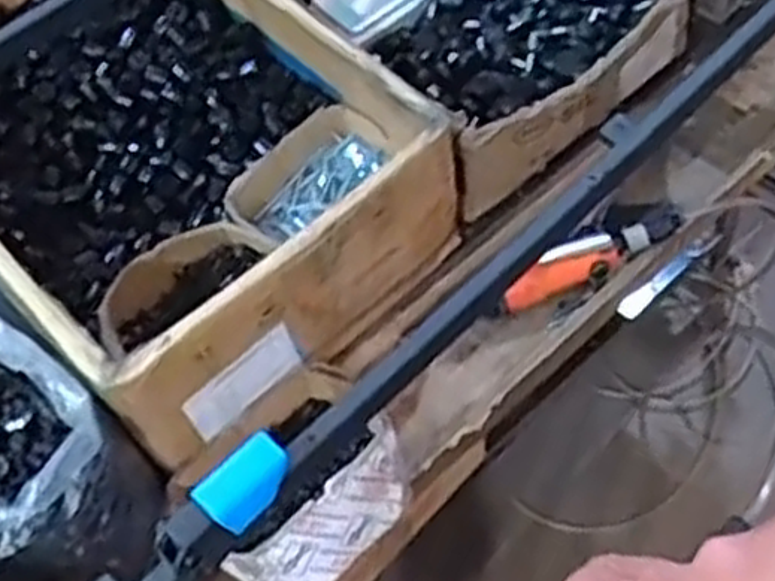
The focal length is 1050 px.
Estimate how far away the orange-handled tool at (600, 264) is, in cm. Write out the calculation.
Opposite edges: (503, 294), (681, 222)
True size across the view ≈ 18.6 cm
Size in pixels = sqrt((681 - 503)^2 + (294 - 222)^2) = 192 px
Depth = focal length * true size / size in pixels = 1050 * 18.6 / 192 = 101.7 cm
